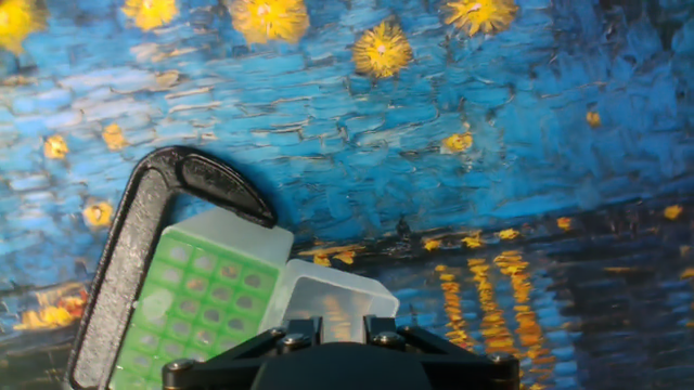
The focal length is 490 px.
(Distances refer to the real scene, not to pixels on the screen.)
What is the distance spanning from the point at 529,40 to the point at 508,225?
0.171 meters

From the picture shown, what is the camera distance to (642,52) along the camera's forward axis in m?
0.446

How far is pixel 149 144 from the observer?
0.454m

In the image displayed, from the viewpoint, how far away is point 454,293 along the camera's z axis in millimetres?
474

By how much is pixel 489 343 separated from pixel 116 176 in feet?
1.278

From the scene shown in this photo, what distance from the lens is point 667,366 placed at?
0.484 meters

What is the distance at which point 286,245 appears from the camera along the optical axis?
0.424 metres

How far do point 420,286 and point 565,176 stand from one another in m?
0.171

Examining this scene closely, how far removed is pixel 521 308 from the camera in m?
0.476

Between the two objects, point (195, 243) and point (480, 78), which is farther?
point (480, 78)

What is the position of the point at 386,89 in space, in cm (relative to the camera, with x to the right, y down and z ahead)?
(3.3, -9.3, 44.8)

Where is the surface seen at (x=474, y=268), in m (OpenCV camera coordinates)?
(0.119, 0.074, 0.471)

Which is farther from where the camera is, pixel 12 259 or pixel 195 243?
pixel 12 259

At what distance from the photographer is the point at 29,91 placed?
445 millimetres

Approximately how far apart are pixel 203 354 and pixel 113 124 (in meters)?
0.234

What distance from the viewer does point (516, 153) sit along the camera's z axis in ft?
1.498

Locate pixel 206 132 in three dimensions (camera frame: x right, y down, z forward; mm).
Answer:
(-132, -53, 452)

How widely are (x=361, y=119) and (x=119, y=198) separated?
237 mm

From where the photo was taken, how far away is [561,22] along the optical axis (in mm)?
442

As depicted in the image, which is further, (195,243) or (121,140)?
(121,140)

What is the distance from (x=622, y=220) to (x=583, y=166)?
6.5 centimetres
